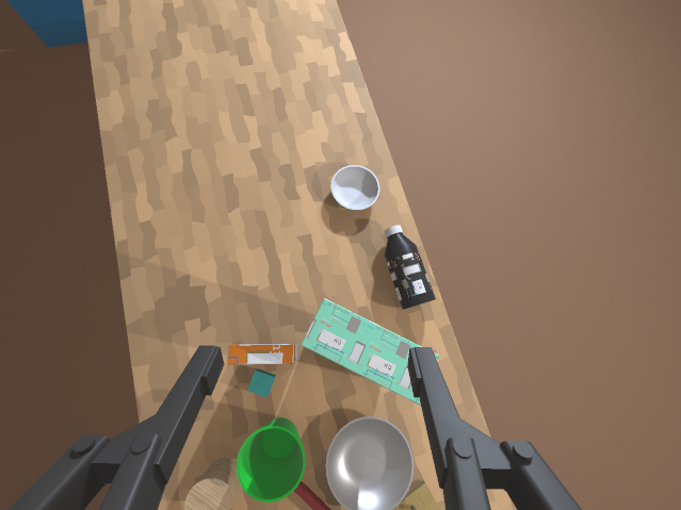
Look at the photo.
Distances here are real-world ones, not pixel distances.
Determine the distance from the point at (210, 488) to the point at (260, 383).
5.3 inches
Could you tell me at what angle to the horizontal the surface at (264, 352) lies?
0°
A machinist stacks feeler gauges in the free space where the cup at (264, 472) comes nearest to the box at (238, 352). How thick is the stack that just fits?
2.9 inches
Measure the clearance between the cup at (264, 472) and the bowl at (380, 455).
1.6 inches
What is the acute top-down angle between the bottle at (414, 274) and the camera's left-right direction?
73°
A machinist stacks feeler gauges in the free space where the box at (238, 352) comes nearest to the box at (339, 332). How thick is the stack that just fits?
0.4 inches
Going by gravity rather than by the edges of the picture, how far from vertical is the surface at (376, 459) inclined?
90°
